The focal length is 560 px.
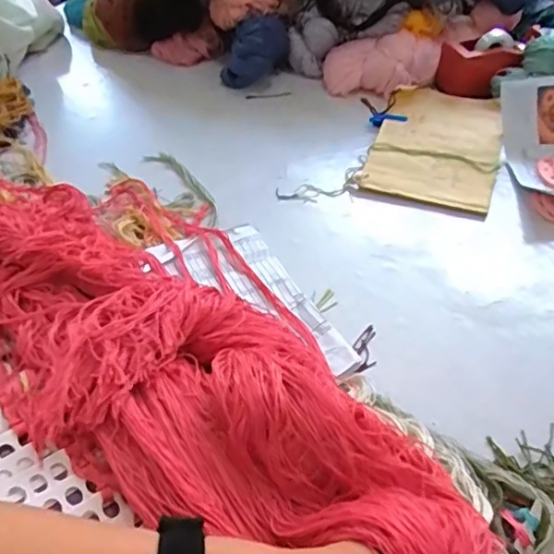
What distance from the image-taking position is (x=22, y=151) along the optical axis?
28.47 inches

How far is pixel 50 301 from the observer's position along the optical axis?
44.3cm

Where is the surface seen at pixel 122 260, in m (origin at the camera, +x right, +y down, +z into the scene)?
(-0.127, -0.013, 0.461)

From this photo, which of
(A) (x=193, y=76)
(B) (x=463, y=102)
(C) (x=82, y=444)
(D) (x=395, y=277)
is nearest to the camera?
(C) (x=82, y=444)

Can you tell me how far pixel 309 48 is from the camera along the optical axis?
80.9 centimetres

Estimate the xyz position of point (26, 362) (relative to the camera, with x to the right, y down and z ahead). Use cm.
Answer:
(-18.3, 6.2, 40.9)

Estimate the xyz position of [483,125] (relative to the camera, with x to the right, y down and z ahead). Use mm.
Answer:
(256, -188, 696)

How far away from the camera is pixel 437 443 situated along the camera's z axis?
1.308ft

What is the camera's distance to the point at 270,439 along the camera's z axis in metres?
0.337

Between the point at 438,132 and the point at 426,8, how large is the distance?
0.218 metres

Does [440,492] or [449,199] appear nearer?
[440,492]

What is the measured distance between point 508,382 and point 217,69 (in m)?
0.606

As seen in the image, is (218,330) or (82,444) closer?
(82,444)

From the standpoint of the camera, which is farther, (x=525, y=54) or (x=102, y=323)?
(x=525, y=54)

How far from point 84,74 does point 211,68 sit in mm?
216

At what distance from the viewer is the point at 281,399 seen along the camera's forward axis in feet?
1.122

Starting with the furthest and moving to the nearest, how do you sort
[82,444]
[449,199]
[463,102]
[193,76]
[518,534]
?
[193,76] > [463,102] > [449,199] > [82,444] > [518,534]

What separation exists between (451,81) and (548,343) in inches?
16.30

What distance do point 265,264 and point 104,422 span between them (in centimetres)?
24.1

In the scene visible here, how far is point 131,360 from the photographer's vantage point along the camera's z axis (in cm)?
38.3

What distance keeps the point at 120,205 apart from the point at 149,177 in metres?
0.062

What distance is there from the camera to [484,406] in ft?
1.500

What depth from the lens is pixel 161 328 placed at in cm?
40.5
